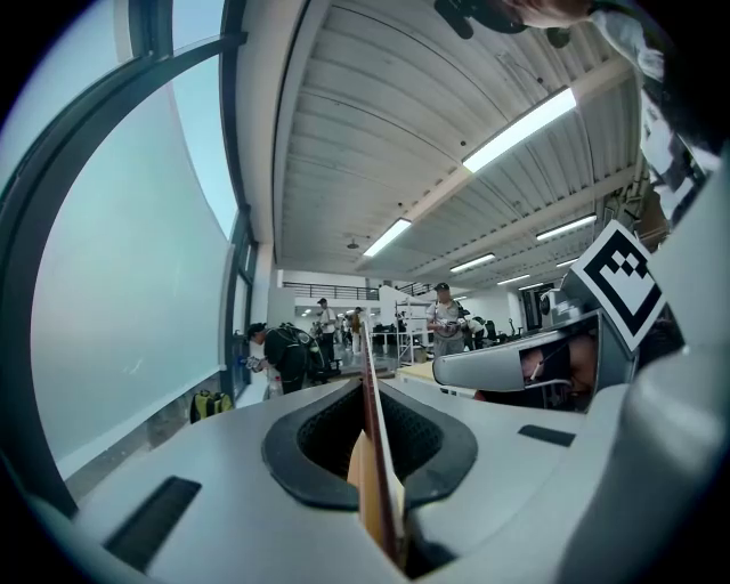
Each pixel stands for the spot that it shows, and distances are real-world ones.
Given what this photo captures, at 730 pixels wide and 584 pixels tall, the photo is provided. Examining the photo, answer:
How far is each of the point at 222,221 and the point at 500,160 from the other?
301.8 cm

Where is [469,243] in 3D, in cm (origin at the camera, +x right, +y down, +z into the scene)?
(232.8, -116.8, 337.7)

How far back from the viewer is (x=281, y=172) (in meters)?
1.445

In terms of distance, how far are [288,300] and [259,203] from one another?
1.457m

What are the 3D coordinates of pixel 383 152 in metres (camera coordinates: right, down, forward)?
(0.206, -1.480, 1.463)

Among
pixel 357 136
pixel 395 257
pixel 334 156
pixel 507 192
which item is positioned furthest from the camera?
pixel 395 257

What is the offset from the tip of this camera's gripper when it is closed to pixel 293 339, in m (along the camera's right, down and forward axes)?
(-0.795, 0.431, 1.729)

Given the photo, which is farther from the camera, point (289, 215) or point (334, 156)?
point (289, 215)

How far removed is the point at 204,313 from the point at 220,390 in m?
0.775

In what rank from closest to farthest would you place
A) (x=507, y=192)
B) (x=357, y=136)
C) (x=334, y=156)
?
(x=357, y=136) < (x=334, y=156) < (x=507, y=192)

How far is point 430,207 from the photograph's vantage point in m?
2.038

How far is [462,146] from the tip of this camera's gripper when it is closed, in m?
2.234

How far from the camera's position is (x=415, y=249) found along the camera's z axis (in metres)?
3.665

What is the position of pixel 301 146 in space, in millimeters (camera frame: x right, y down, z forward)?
(-611, -1482, 1335)

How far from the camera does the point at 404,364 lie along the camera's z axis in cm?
428.8

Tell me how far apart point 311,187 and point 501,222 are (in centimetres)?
324.3

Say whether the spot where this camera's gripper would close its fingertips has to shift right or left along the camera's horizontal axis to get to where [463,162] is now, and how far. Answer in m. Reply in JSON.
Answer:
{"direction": "right", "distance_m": 0.894}

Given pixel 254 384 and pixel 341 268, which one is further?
pixel 341 268

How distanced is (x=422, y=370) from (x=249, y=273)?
2.641 metres

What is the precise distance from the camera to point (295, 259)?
3.861 metres

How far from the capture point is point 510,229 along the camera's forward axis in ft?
8.569

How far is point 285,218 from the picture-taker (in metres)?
2.446

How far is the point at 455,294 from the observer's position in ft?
16.828

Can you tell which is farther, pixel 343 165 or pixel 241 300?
pixel 241 300

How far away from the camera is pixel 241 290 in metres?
1.965

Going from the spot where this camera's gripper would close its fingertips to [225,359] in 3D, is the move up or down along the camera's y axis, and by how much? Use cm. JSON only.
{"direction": "down", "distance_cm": 53.8}

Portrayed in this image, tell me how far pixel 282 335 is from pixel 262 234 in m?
1.616
